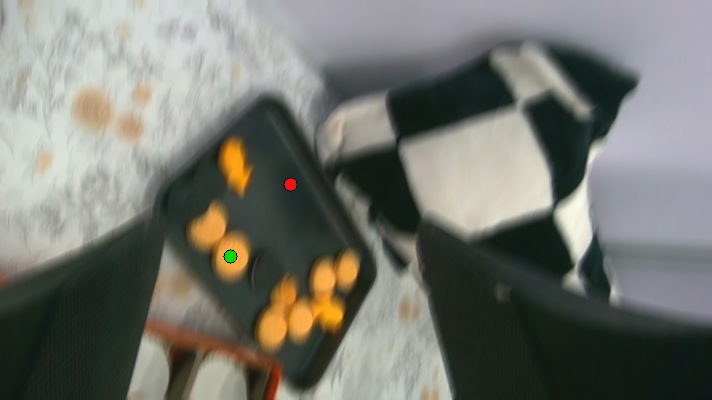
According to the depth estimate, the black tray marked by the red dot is 60.8 centimetres from the camera.
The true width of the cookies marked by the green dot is 4.7 centimetres.
